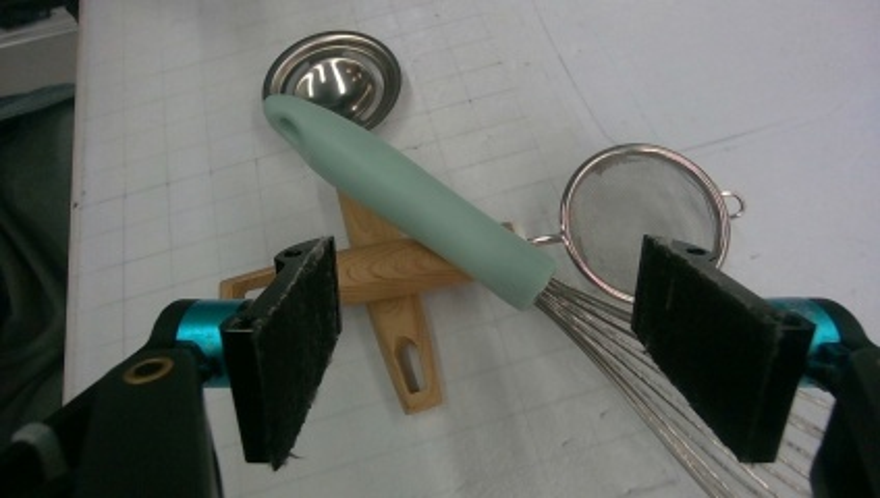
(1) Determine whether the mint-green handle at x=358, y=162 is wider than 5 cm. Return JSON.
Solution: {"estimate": false}
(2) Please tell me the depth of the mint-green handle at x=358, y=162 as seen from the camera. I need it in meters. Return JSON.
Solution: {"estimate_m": 0.161}
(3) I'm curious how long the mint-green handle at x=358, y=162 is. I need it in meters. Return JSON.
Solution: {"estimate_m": 0.124}
